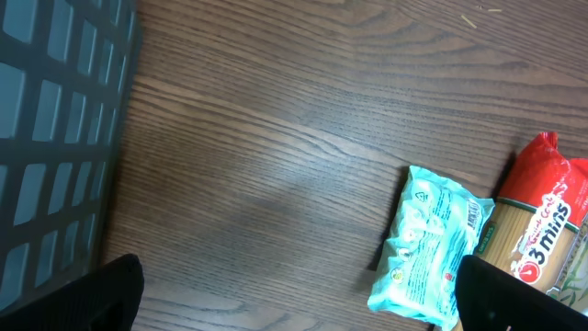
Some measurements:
In the direction the gripper is pointing, how far off is the teal packet? Give it in cm. A rough figure will do.
Answer: about 14 cm
Is it a move to the right to line the TCP up with the teal packet?
Answer: yep
